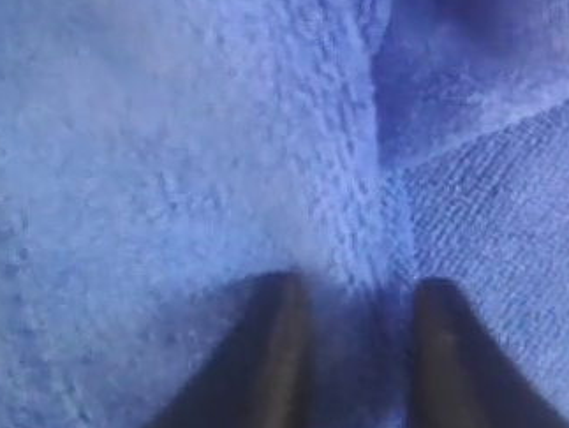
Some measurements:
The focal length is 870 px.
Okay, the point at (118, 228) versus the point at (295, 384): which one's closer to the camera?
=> The point at (295, 384).
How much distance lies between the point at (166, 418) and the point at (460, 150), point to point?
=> 64mm.
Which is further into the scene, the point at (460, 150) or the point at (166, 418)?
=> The point at (460, 150).
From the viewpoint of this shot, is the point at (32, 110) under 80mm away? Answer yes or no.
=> No.
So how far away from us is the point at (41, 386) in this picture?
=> 139mm.
